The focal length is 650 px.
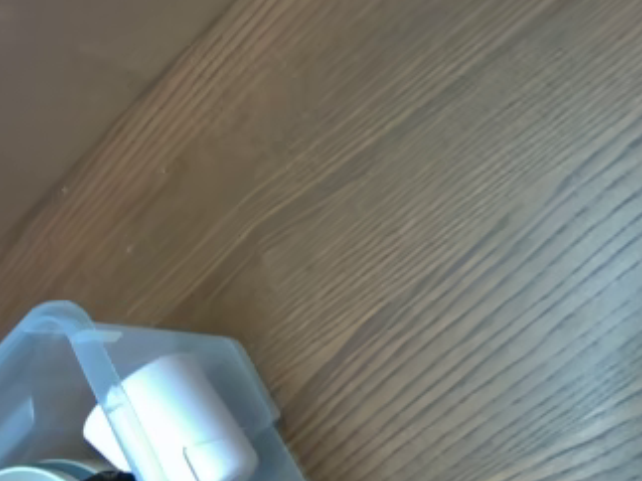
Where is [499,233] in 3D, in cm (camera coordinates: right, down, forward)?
(10.6, -0.4, 36.9)

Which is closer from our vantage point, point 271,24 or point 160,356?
point 160,356

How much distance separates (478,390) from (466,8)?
0.767 ft

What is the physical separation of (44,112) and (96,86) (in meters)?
0.04

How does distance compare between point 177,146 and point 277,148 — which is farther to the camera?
point 177,146

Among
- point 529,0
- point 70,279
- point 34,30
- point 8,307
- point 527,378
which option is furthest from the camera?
point 8,307

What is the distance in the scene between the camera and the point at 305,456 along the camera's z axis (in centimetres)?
42.7

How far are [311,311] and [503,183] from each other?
154 millimetres

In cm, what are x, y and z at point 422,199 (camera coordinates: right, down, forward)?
(6.4, -2.5, 39.9)

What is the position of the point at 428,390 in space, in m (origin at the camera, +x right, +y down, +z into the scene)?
(0.066, 0.091, 0.383)

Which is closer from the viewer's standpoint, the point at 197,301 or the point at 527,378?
the point at 527,378

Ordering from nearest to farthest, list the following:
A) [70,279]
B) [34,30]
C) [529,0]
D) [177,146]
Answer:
[529,0]
[34,30]
[177,146]
[70,279]

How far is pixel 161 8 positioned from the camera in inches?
19.19

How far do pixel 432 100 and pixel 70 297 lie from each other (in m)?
0.34

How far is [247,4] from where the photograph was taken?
1.621 feet

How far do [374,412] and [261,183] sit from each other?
0.585 ft

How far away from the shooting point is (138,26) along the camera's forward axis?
0.49 m

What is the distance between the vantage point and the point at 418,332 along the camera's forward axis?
1.285 ft

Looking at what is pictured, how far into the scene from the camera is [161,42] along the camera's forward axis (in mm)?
513

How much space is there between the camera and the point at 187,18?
1.648 feet

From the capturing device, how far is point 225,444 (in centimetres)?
39.6

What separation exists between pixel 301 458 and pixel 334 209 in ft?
0.54

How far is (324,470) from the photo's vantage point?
1.371ft
